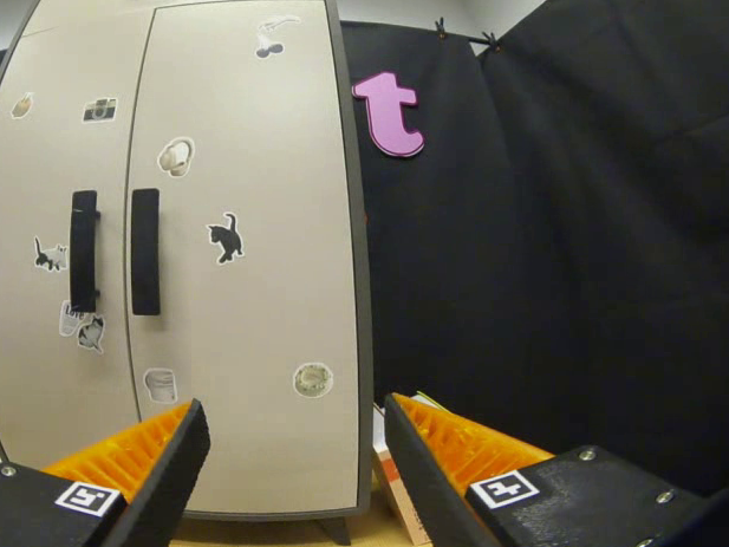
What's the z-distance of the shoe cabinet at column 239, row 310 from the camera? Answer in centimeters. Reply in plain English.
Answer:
The distance from the camera to the shoe cabinet at column 239, row 310 is 38.8 centimeters.
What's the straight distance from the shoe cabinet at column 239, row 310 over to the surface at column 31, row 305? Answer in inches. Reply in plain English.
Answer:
The segment joining the shoe cabinet at column 239, row 310 and the surface at column 31, row 305 has a length of 10.9 inches.
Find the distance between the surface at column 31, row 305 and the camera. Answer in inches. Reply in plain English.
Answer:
Relative to the camera, the surface at column 31, row 305 sits at a depth of 13.0 inches.
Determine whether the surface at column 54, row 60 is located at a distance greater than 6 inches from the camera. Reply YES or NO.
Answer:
YES.
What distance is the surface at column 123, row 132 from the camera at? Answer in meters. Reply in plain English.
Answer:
The distance between the lens and the surface at column 123, row 132 is 0.356 meters.
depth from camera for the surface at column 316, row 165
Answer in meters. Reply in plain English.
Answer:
The estimated depth of the surface at column 316, row 165 from the camera is 0.413 meters.
